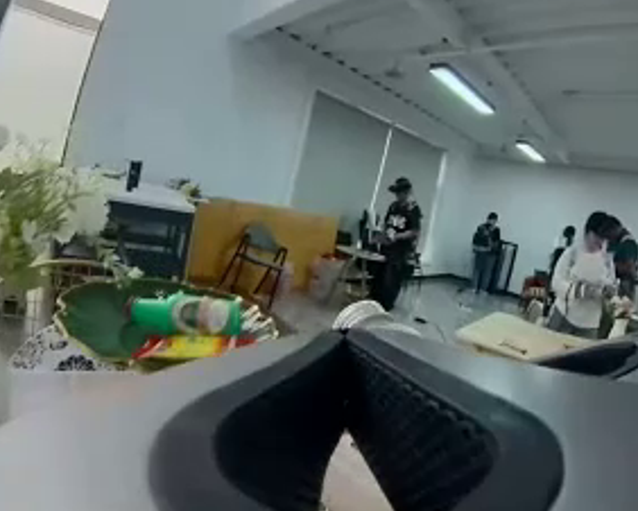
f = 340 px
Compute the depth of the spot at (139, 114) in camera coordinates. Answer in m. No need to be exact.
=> approximately 2.7 meters
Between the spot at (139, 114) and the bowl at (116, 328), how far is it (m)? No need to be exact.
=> approximately 3.1 meters
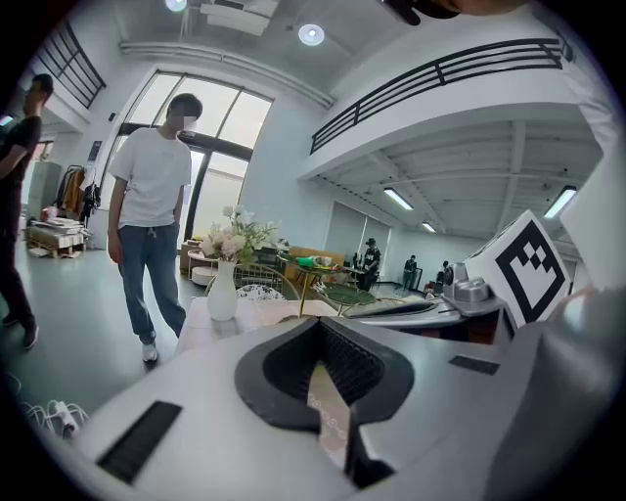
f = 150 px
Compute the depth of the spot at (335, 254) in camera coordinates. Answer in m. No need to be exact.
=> approximately 4.3 meters
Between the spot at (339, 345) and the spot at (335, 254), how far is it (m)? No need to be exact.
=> approximately 4.3 meters
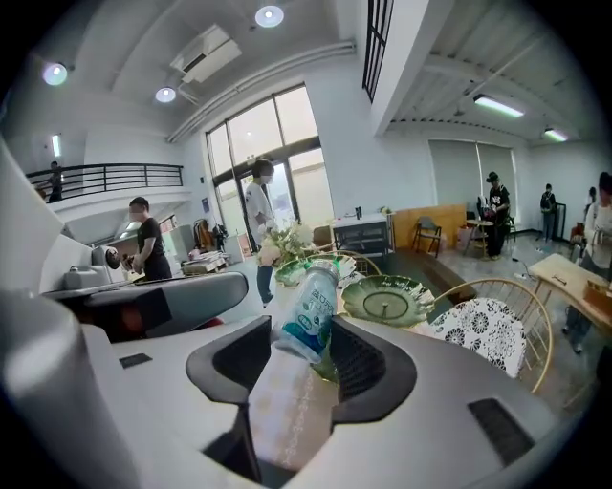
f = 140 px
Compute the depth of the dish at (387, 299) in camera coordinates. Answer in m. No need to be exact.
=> approximately 0.3 meters
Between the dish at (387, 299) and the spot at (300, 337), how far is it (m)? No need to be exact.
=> approximately 0.3 meters
